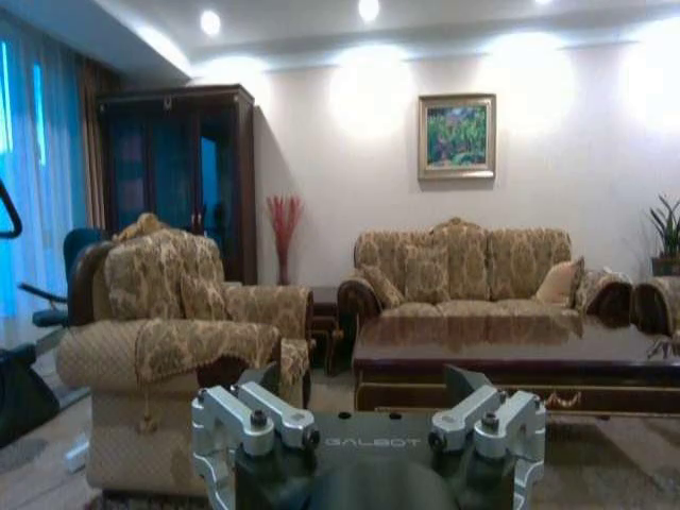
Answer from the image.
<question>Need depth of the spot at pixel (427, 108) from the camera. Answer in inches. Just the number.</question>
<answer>137.6</answer>
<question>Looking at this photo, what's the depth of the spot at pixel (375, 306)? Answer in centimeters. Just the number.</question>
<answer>276.5</answer>
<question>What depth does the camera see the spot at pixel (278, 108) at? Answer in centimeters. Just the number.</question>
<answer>365.3</answer>
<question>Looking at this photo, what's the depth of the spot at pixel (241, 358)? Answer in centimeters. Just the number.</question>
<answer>138.3</answer>
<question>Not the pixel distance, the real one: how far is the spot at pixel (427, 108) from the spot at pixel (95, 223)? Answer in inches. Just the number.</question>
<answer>137.3</answer>
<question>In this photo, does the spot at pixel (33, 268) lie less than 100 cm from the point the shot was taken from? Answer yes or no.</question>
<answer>no</answer>
